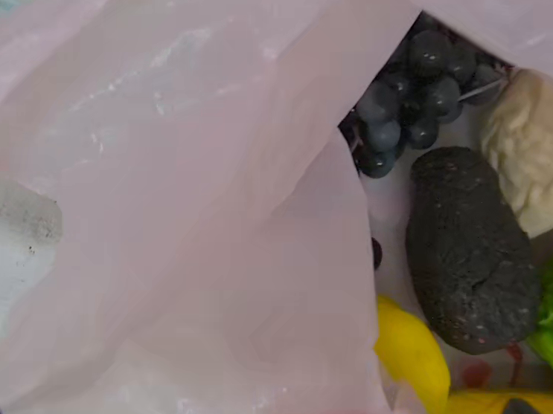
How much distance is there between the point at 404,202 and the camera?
267 mm

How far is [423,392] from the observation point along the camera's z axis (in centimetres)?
21.1

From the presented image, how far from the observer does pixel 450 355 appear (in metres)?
0.258

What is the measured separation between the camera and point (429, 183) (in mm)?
236

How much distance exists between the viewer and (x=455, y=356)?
257 millimetres

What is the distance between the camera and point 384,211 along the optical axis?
26.6 cm

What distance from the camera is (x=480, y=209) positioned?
222 millimetres

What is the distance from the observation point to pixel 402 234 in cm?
26.5

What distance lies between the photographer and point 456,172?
0.232 m
